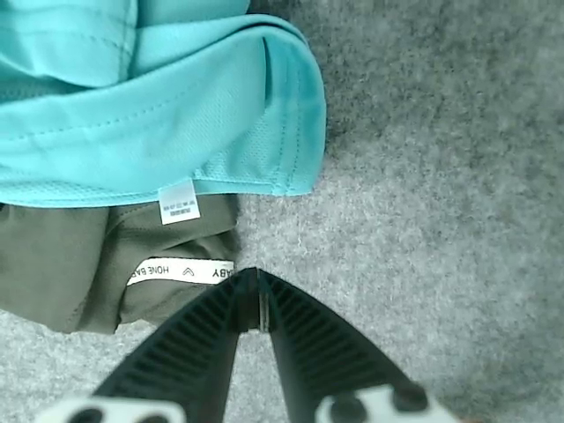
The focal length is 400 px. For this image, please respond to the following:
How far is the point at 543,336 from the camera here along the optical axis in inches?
7.75

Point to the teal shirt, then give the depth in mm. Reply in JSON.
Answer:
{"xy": [159, 115], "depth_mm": 118}

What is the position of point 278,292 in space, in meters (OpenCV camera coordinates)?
(-0.001, 0.024, 0.119)

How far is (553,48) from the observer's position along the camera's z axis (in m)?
0.154

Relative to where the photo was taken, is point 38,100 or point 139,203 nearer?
point 38,100

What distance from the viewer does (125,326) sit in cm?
20.4

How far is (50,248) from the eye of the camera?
148 millimetres

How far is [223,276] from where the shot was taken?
0.551 ft

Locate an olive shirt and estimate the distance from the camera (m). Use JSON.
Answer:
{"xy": [78, 263], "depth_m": 0.153}

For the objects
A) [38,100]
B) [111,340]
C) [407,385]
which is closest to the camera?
[407,385]

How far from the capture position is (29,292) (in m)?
0.155

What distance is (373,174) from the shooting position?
6.80 inches

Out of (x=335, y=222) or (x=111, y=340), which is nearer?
(x=335, y=222)

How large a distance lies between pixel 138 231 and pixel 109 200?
0.026 metres

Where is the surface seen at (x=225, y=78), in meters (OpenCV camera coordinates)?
(-0.018, -0.044, 0.132)

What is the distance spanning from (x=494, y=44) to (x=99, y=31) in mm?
141

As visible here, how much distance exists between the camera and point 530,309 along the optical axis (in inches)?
7.59

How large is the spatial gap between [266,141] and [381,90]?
51mm
